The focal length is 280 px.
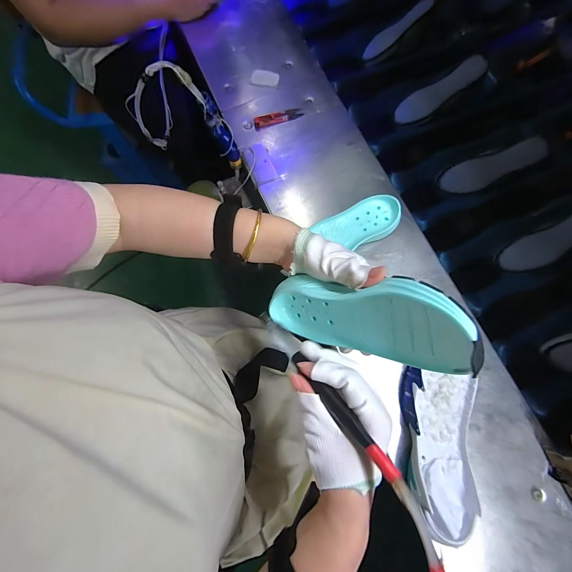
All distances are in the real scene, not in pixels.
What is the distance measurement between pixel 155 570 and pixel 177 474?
51mm

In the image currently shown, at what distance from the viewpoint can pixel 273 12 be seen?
0.637 m

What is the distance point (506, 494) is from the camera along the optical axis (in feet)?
1.309

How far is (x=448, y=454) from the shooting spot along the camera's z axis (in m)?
0.392

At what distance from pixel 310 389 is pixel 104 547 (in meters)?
0.157

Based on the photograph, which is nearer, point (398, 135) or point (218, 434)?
point (218, 434)

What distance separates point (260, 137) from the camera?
1.816 feet

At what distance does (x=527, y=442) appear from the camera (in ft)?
1.368

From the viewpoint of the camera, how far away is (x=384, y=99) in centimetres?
62.5

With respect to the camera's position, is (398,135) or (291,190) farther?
(398,135)

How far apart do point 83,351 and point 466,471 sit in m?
0.474

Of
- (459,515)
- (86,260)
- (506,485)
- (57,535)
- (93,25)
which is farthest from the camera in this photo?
(93,25)

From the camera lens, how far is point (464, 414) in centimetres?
40.6

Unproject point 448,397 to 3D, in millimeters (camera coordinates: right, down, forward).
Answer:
(235, 161, 408)

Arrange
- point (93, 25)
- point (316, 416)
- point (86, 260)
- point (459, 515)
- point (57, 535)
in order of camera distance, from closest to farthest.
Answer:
point (57, 535) < point (316, 416) < point (86, 260) < point (459, 515) < point (93, 25)

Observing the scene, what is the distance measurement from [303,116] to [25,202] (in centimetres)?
50.7

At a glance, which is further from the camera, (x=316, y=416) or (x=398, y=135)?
(x=398, y=135)

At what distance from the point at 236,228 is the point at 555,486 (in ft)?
1.864

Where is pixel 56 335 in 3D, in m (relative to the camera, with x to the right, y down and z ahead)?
(-0.145, 0.032, 0.178)

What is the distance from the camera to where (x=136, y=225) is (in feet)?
0.953

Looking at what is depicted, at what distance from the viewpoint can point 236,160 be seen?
531mm

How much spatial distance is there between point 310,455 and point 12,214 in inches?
11.07

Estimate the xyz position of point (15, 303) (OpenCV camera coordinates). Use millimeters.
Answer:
(-169, 11, 176)
